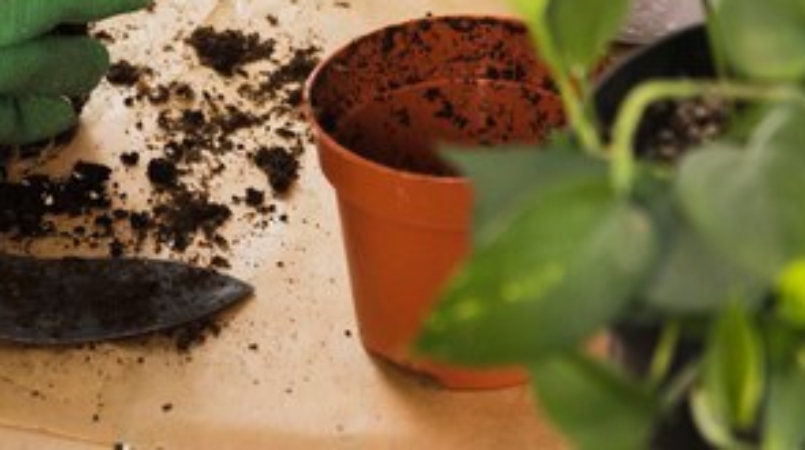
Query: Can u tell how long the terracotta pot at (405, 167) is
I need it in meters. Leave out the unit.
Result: 0.143
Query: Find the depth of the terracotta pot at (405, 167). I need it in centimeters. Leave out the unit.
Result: 128.6
